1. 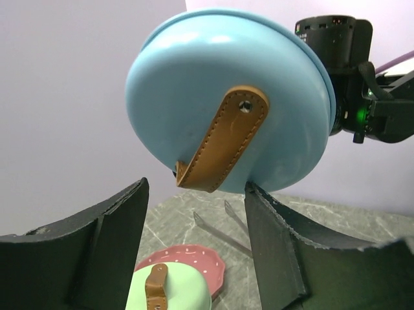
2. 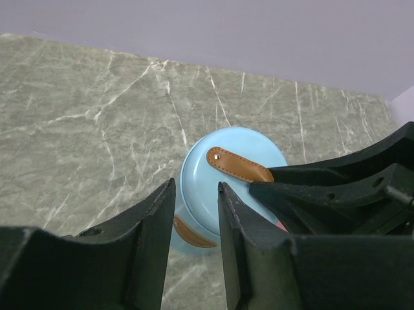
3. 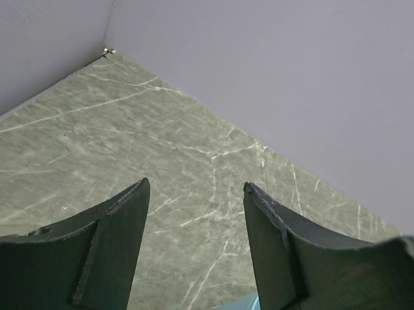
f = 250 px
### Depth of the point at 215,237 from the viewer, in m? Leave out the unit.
0.423

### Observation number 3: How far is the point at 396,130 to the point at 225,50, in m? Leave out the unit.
0.429

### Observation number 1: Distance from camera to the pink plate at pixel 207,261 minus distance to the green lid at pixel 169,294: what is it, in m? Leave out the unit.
0.278

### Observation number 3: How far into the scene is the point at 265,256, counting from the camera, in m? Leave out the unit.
0.096

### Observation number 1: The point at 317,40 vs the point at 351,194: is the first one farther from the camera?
Nope.

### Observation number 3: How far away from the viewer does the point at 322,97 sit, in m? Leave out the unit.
0.569

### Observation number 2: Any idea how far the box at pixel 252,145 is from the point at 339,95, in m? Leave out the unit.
0.556

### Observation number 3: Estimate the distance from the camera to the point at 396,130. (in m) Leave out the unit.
0.571

